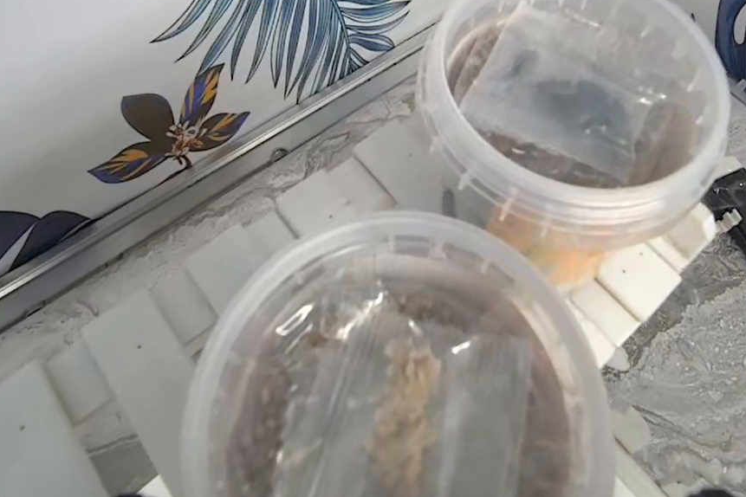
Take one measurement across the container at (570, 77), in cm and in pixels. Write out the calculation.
Actual size: about 6.6 cm
Edges: (438, 24), (698, 200)
Size in the image = sqrt((698 - 438)^2 + (200 - 24)^2) = 314 px
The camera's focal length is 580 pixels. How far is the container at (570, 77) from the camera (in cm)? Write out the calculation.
Distance = focal length * actual size / size in the image = 580 * 6.6 / 314 = 12.2 cm
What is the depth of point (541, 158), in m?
0.12
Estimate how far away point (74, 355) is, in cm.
16.0
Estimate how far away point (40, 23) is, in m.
0.36
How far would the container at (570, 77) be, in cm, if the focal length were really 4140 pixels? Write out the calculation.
Distance = focal length * actual size / size in the image = 4140 * 6.6 / 314 = 87.0 cm
